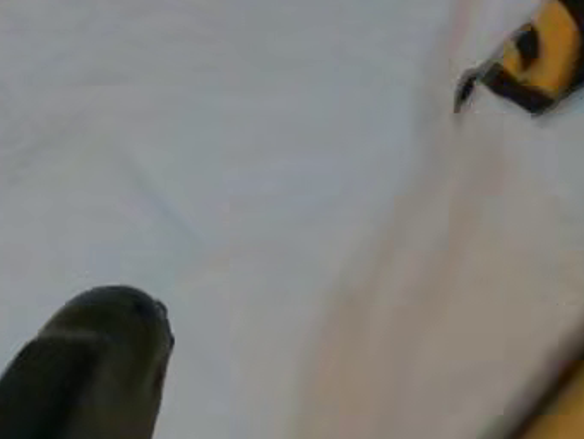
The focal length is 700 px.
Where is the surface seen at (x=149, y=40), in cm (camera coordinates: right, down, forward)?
(-7.9, -10.0, 40.7)

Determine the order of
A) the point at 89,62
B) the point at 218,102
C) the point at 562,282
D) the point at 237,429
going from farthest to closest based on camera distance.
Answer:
the point at 89,62 → the point at 218,102 → the point at 237,429 → the point at 562,282

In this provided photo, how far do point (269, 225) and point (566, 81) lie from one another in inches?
5.50

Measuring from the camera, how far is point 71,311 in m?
0.09

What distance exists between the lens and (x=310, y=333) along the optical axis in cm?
22.3

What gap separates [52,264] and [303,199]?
0.10 m

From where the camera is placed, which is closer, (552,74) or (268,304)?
(552,74)

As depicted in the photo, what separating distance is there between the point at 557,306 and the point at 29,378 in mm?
85

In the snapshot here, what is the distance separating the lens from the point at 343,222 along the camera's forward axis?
10.12 inches

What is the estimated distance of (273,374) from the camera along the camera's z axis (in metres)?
0.21

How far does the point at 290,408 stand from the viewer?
204mm

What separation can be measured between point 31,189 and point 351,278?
0.17 meters

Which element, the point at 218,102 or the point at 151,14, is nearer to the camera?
the point at 218,102

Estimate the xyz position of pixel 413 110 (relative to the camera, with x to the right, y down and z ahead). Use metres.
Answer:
(0.052, -0.046, 0.297)

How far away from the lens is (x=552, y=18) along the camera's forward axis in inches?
6.76

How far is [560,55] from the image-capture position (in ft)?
0.51

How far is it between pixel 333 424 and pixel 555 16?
0.12m

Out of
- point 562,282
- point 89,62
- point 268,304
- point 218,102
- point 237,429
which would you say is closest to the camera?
point 562,282

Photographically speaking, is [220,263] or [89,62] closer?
[220,263]

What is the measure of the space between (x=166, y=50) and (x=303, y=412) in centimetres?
25.2

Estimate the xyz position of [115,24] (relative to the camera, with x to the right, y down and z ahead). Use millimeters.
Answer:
(-105, -115, 433)

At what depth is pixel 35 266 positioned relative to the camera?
0.28m

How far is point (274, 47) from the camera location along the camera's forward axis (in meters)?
0.37
